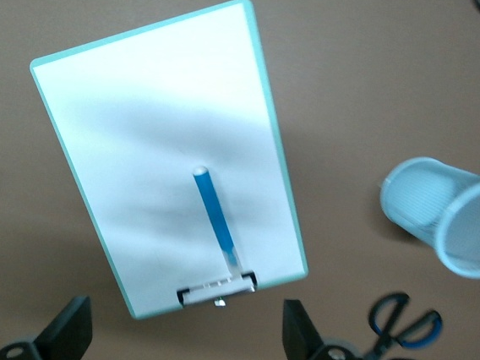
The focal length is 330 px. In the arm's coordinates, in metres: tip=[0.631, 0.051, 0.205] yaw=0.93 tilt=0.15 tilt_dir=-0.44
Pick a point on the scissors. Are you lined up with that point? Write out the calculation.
Scissors: pixel (432, 318)
Spot straight below the gripper: (194, 195)
Offset right in the image: about 0.300 m
Offset up in the image: about -0.170 m
Image right, in the arm's axes = (cos(yaw), sin(yaw)) = (cos(0.93), sin(0.93)) = (0.598, 0.802)
Image up, in the arm's axes = (-sin(yaw), cos(yaw)) = (-0.802, 0.598)
Move = offset right * image right + offset up * image up = 0.300 * (0.598, 0.802) + (-0.170) * (-0.802, 0.598) = (0.316, 0.139) m
Target = tip + move = (0.631, 0.051) + (0.316, 0.139) = (0.947, 0.190) m
Distance to move = sqrt(0.316^2 + 0.139^2) = 0.345 m
Lined up (within 0.02 m)? 0.345 >= 0.02, so no
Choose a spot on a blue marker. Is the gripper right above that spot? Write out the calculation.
Blue marker: pixel (201, 173)
Spot straight below the gripper: (194, 195)
Offset right in the image: about 0.008 m
Offset up in the image: about 0.026 m
Image right, in the arm's axes = (cos(yaw), sin(yaw)) = (cos(0.93), sin(0.93)) = (0.598, 0.802)
Image up, in the arm's axes = (-sin(yaw), cos(yaw)) = (-0.802, 0.598)
Move = offset right * image right + offset up * image up = 0.008 * (0.598, 0.802) + 0.026 * (-0.802, 0.598) = (-0.016, 0.022) m
Target = tip + move = (0.631, 0.051) + (-0.016, 0.022) = (0.615, 0.073) m
Distance to move = sqrt((-0.016)^2 + 0.022^2) = 0.027 m
Lined up (within 0.02 m)? 0.027 >= 0.02, so no
